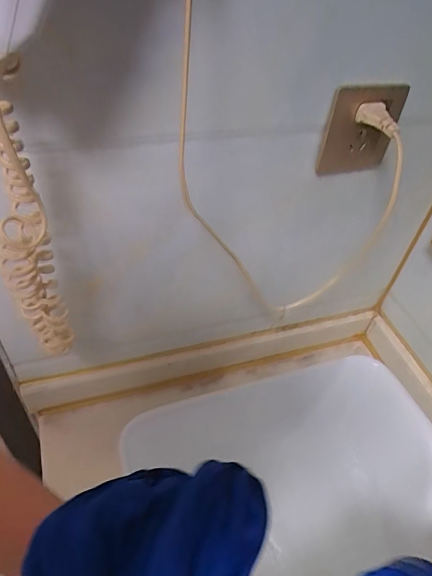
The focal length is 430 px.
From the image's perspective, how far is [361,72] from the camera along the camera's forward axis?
423 millimetres

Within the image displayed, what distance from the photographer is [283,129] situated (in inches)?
17.29

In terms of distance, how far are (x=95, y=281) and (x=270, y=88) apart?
0.927 feet

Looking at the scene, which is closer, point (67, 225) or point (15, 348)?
point (67, 225)

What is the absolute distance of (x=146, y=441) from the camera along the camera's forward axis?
20.08 inches

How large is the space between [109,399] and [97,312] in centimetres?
18.1

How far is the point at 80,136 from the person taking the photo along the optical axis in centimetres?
36.6

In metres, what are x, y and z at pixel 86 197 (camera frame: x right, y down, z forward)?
(-0.127, -0.089, 0.418)

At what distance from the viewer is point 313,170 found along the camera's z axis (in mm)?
491

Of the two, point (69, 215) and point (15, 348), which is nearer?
point (69, 215)

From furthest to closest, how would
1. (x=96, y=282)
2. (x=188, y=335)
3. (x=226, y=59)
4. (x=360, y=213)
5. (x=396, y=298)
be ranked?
(x=396, y=298) → (x=188, y=335) → (x=360, y=213) → (x=96, y=282) → (x=226, y=59)

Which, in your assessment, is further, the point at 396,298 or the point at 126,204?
the point at 396,298

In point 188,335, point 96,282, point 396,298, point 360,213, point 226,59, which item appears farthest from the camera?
point 396,298

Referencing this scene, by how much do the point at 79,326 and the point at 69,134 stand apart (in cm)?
26.9

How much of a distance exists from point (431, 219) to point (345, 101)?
0.299 m

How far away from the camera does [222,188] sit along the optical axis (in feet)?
1.570

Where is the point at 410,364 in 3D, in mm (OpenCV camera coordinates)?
(311, 123, 681)

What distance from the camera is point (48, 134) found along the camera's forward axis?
1.142 ft

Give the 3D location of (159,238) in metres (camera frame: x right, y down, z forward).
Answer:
(-0.065, -0.057, 0.492)

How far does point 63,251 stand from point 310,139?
291 mm

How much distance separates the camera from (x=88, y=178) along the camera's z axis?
39.9 cm

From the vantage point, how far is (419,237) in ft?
2.153

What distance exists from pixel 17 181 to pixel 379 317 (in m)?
0.636
